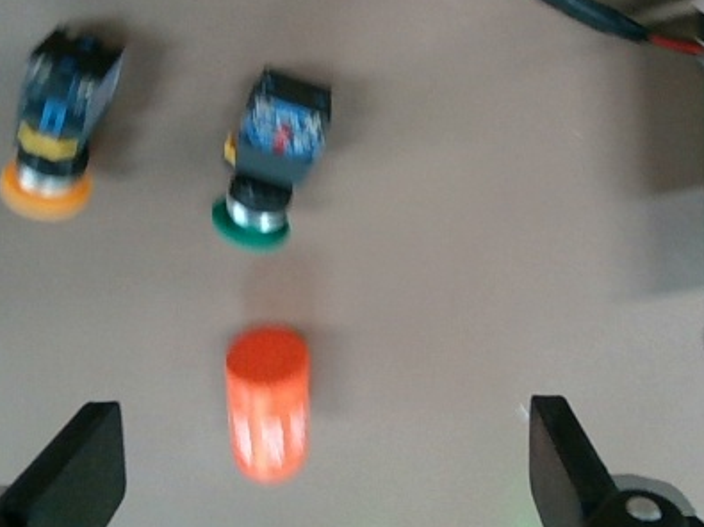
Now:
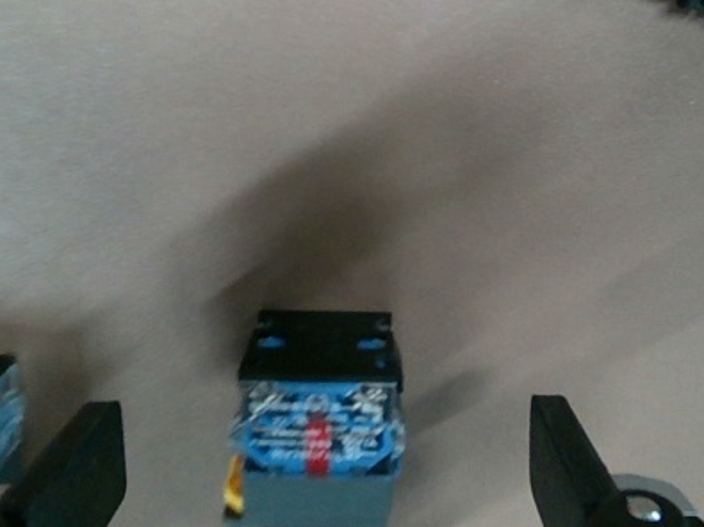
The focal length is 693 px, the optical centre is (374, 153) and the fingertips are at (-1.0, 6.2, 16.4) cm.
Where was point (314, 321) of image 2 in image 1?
[292, 81]
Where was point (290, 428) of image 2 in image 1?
[271, 127]
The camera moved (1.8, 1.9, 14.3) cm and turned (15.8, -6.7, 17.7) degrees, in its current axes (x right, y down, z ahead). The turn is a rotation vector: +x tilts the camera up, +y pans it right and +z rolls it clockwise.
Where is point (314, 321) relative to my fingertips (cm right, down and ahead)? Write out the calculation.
Match in image 1: (292, 81)
Lens distortion: small
Without the rotation = (292, 81) rotated by (-15.8, 6.7, -17.7) degrees = (384, 287)
Shift in x = 384 - 314 = 70 px
Pixels from centre = 384 - 374 = 10 px
Depth = (focal length * move right - pixels from centre * move ahead) / shift = (693 * 1.8 - 10 * 14.3) / 70 = (1247.4 - 143) / 70 = 1104.4 / 70 = 15.8 cm
Right of the camera = (x - centre x) * depth / focal length = (314 - 374) * 15.8 / 693 = -1.4 cm
Down from the camera = (y - centre y) * depth / focal length = (321 - 153) * 15.8 / 693 = 3.8 cm
From the fingertips = (right, down, depth) - fingertips = (-1.4, 3.8, 15.8) - (-1.0, 6.2, 16.4) = (-0.4, -2.4, -0.6) cm
If I closed now, would that point be between the fingertips? no
